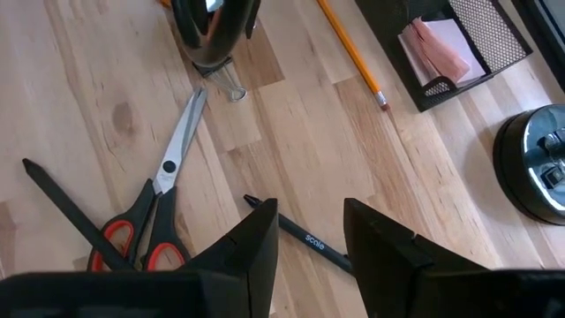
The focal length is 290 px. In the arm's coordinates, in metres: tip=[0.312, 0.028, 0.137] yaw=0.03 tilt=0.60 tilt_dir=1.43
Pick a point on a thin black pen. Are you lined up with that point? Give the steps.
Thin black pen: pixel (308, 238)
Going straight down, the gripper lands at: (281, 219)
Error right in the image: about 0.023 m
Error up in the image: about -0.016 m
Image right, in the arm's axes = (cos(yaw), sin(yaw)) = (cos(0.03), sin(0.03)) = (1.000, 0.030)
Image up, in the arm's axes = (-sin(yaw), cos(yaw)) = (-0.030, 1.000)
Move = error right * image right + error up * image up = 0.023 * (1.000, 0.030) + (-0.016) * (-0.030, 1.000) = (0.023, -0.015) m
Target = tip + move = (0.312, 0.028) + (0.023, -0.015) = (0.335, 0.013) m
Length of the move = sqrt(0.023^2 + (-0.015)^2) = 0.027 m
Lined up (within 0.02 m)? 0.027 >= 0.02, so no
